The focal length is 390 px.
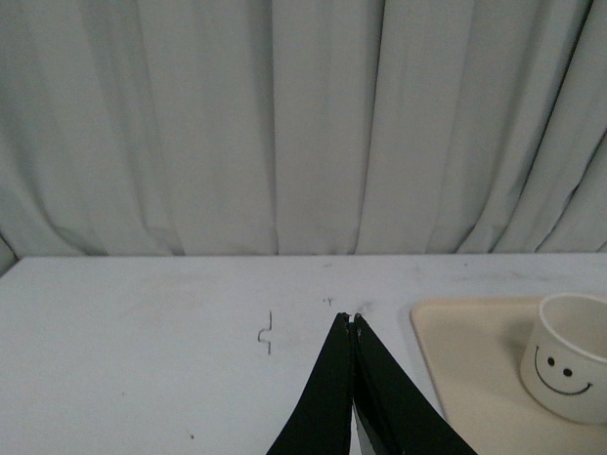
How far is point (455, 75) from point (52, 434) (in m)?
0.54

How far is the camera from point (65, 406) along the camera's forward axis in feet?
1.22

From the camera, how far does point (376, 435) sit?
0.07m

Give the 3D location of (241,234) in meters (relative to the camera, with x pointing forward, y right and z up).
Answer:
(0.572, -0.090, -0.011)

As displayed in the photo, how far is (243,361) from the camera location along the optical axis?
16.58 inches

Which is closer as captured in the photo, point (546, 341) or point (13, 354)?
point (546, 341)

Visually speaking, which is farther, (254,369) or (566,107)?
(566,107)

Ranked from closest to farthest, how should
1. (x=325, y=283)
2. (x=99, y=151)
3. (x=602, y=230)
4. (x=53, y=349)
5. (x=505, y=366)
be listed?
(x=505, y=366) < (x=53, y=349) < (x=99, y=151) < (x=325, y=283) < (x=602, y=230)

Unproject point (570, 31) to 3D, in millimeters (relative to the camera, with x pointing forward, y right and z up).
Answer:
(426, 293, 215)

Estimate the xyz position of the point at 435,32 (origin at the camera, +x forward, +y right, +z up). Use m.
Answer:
(0.415, 0.141, 0.208)

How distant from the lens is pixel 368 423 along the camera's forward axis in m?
0.08

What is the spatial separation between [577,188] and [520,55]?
220 millimetres

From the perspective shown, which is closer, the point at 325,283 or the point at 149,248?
the point at 325,283

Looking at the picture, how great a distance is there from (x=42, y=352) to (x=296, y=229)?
0.34m

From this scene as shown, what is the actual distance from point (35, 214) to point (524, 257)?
732 millimetres

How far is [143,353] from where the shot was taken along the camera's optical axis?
43.2 centimetres

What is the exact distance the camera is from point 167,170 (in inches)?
19.63

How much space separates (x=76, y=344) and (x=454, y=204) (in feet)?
1.70

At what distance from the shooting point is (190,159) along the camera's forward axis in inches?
19.30

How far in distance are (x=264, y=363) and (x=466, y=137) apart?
0.37 meters

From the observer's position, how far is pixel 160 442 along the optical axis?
13.29 inches

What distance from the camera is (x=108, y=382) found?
397 millimetres

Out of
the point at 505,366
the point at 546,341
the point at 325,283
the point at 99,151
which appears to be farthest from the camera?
the point at 325,283
